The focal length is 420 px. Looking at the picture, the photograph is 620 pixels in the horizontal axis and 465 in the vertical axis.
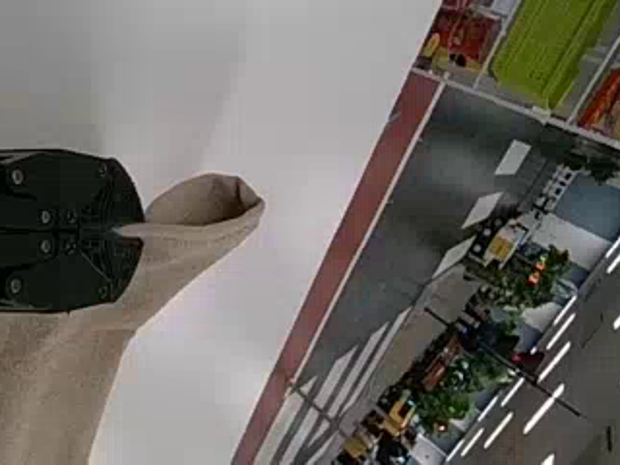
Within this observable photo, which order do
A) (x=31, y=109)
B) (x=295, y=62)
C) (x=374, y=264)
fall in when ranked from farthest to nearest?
(x=374, y=264) > (x=295, y=62) > (x=31, y=109)

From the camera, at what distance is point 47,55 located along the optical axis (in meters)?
0.207

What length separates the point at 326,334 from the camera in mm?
4035

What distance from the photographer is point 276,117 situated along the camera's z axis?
1.244 ft

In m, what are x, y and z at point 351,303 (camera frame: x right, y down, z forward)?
(0.400, 0.695, 4.159)

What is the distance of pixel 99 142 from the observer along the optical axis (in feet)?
0.839

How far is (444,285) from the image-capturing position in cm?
758.0

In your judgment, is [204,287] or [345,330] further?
[345,330]

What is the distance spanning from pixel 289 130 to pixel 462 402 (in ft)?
37.152

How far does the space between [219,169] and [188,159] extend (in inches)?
1.49

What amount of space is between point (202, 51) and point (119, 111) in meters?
0.071

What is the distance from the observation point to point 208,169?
13.66 inches

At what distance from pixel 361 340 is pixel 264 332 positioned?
4.792m

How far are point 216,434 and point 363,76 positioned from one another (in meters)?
0.608

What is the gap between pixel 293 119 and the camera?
0.401m

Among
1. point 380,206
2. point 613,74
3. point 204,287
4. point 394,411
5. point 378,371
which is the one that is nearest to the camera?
point 204,287

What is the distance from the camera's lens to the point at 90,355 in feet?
1.101

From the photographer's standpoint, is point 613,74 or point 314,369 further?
point 314,369

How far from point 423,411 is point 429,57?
996.8 centimetres

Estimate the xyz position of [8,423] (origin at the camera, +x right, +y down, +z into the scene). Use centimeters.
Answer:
(-22.1, 14.0, 29.2)

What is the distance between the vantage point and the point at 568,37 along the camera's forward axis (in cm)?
115.4

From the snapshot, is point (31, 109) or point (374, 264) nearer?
point (31, 109)

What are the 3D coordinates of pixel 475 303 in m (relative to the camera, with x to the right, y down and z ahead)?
(3.522, 1.514, 9.181)
